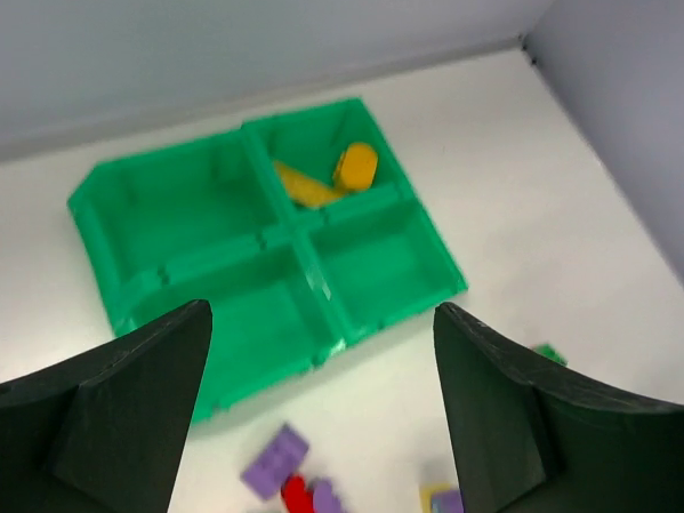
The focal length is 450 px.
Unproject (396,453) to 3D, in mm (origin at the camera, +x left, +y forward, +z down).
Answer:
(-55, 443, 196)

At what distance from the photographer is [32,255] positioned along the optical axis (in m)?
0.42

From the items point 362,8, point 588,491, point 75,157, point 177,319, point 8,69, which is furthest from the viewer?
point 362,8

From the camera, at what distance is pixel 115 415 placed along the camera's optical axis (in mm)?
86

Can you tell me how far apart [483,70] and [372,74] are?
0.18 meters

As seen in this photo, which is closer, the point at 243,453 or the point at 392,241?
the point at 243,453

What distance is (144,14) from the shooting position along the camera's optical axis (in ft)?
1.31

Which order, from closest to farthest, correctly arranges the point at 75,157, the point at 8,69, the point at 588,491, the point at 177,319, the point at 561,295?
1. the point at 588,491
2. the point at 177,319
3. the point at 8,69
4. the point at 75,157
5. the point at 561,295

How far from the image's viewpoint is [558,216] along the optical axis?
0.61m

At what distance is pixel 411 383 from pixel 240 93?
40.4cm

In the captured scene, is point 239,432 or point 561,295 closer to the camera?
point 239,432

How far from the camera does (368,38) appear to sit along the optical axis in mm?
577

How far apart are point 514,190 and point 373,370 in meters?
0.32

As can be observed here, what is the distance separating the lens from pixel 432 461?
1.475 ft

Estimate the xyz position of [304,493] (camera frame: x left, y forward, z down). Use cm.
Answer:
(3.3, 38.1, 20.4)

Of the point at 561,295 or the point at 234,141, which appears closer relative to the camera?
the point at 234,141

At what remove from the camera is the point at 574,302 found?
1.860 feet

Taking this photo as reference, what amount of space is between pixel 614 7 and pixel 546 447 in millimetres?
763

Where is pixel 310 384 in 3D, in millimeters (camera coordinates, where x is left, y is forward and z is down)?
(32, 446, 128)

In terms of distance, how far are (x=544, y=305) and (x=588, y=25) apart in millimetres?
438

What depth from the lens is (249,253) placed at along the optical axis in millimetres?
397

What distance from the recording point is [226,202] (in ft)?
1.61

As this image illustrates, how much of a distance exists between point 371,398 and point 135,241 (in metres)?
0.29
